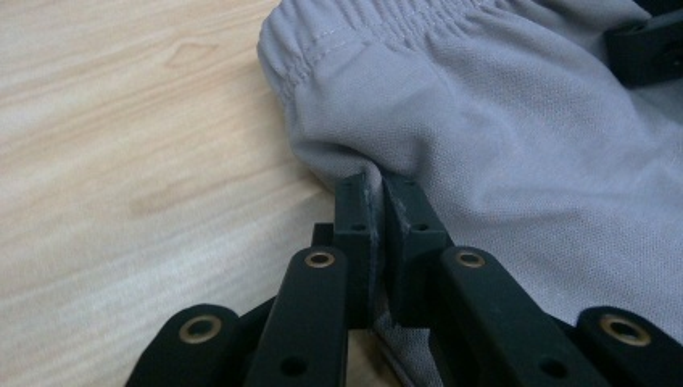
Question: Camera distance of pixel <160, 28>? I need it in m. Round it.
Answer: Roughly 0.15 m.

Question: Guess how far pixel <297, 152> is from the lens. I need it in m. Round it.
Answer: Roughly 0.11 m.

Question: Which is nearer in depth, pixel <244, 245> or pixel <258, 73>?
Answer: Pixel <244, 245>.

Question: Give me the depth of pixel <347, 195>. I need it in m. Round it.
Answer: Roughly 0.09 m.

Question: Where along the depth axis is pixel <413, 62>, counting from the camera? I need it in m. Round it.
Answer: Roughly 0.13 m.

